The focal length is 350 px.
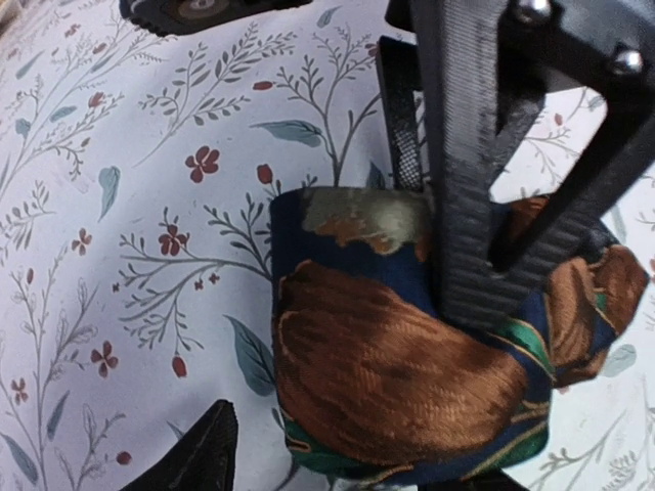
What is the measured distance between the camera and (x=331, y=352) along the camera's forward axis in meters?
0.067

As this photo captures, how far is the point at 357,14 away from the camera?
16.9cm

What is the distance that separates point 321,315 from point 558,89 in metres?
0.114

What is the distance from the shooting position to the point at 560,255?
0.062m

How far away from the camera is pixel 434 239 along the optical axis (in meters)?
0.069

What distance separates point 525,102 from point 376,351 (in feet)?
0.345

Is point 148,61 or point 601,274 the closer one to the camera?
point 601,274

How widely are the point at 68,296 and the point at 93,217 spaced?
38mm

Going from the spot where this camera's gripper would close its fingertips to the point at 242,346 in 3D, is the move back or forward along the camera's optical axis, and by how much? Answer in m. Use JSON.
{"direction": "forward", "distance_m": 0.026}

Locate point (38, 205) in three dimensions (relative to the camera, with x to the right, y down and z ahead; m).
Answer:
(-0.152, -0.019, 0.142)

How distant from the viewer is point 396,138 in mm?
111

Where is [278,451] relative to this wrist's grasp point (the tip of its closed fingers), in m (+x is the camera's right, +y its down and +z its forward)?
(-0.017, 0.023, 0.014)

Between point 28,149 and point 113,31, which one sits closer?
point 28,149

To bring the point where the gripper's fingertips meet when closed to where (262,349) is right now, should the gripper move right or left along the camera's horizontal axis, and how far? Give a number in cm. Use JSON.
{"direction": "left", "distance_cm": 2.3}

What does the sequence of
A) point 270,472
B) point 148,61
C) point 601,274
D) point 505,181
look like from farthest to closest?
point 148,61 > point 505,181 > point 270,472 > point 601,274

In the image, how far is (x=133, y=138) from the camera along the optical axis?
0.149m

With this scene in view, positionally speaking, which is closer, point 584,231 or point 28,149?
point 584,231

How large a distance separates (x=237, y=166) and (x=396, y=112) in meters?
0.069

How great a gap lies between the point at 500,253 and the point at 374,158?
82mm

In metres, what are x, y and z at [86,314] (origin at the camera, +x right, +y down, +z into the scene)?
(-0.103, 0.032, 0.124)

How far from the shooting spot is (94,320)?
4.85 inches

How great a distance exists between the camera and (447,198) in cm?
6.1

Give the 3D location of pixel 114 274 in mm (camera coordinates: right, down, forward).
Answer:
(-89, 14, 129)

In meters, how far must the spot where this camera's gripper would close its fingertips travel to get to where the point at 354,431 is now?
0.038

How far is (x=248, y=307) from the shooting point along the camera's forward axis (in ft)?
0.405

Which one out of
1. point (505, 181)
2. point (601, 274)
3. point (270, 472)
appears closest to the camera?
point (601, 274)
